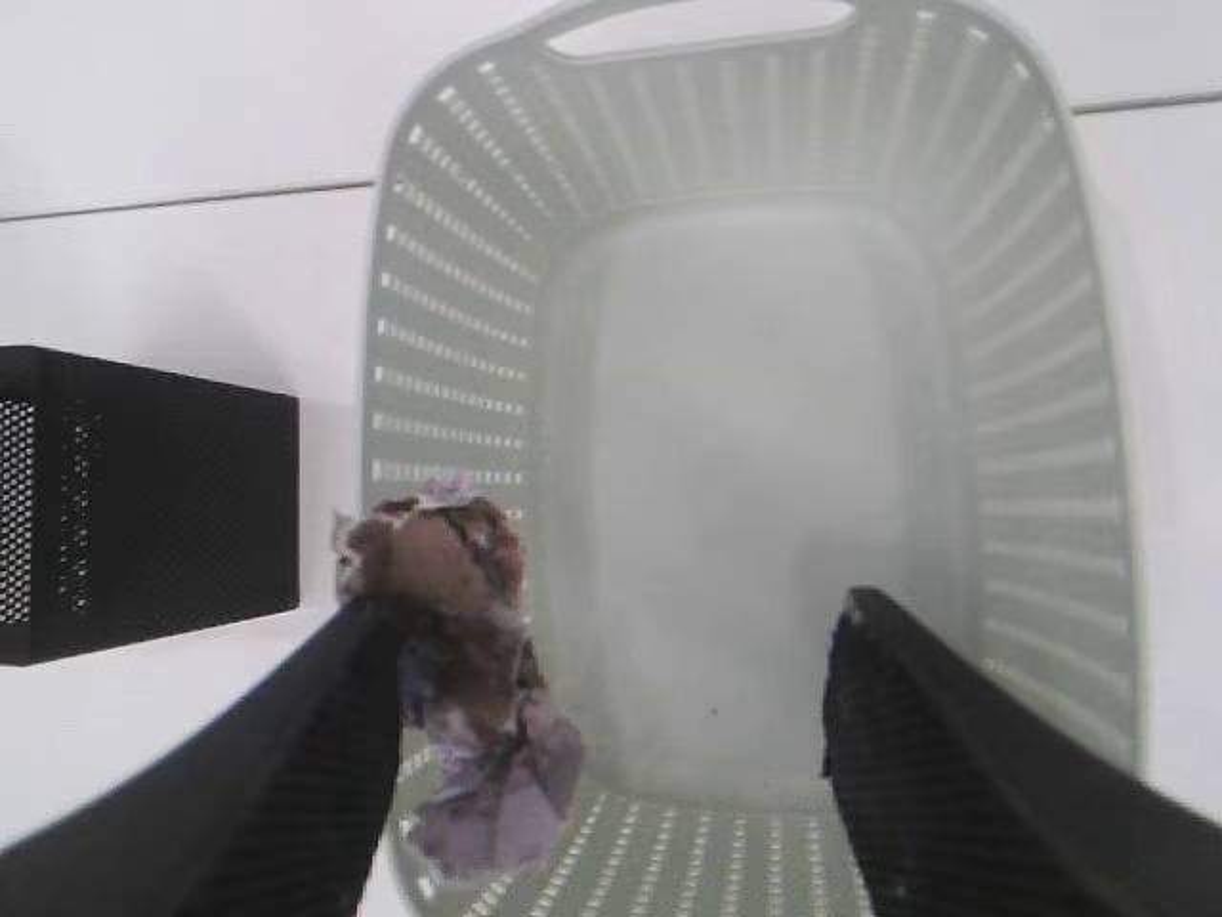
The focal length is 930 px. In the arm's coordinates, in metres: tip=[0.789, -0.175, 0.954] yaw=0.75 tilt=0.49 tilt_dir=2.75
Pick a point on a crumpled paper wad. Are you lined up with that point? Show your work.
Crumpled paper wad: at (463, 660)
Spot straight below the gripper: (712, 514)
Gap right in the image: about -0.018 m
Gap up in the image: about -0.005 m
Image right, in the arm's axes = (cos(yaw), sin(yaw)) = (cos(0.75), sin(0.75)) = (0.732, 0.682)
Image up, in the arm's axes = (-sin(yaw), cos(yaw)) = (-0.682, 0.732)
Move = gap right * image right + gap up * image up = -0.018 * (0.732, 0.682) + (-0.005) * (-0.682, 0.732) = (-0.010, -0.016) m
Target = tip + move = (0.789, -0.175) + (-0.010, -0.016) = (0.779, -0.191) m
Length of the move = sqrt((-0.010)^2 + (-0.016)^2) = 0.019 m
Lined up (within 0.02 m)? 0.019 < 0.02, so yes
